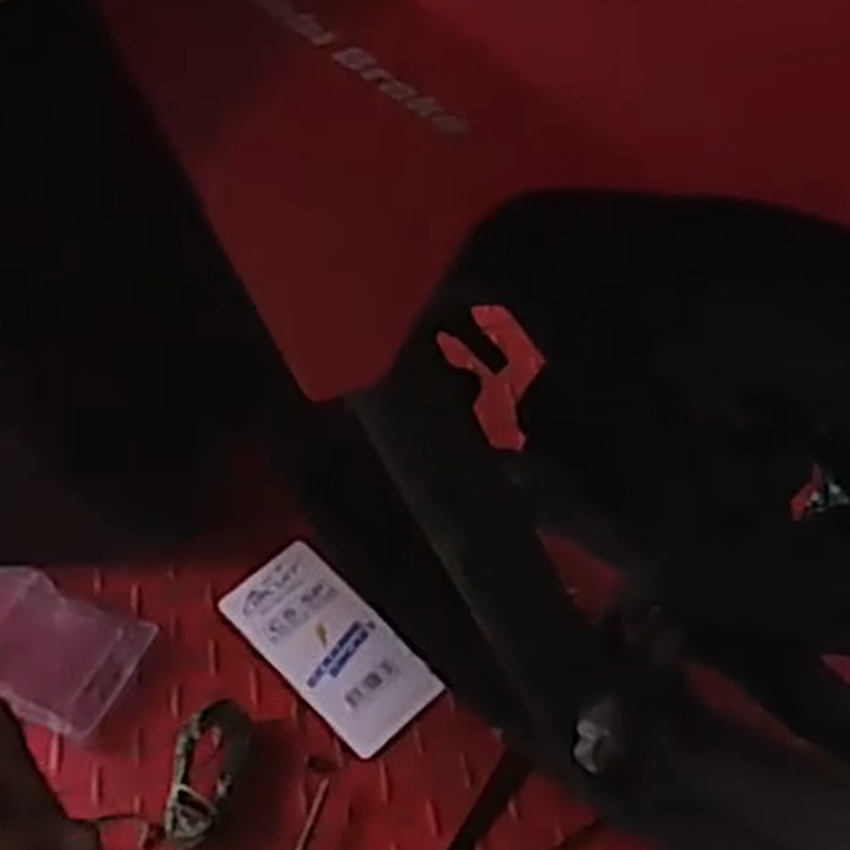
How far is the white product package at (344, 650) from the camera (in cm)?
78.2
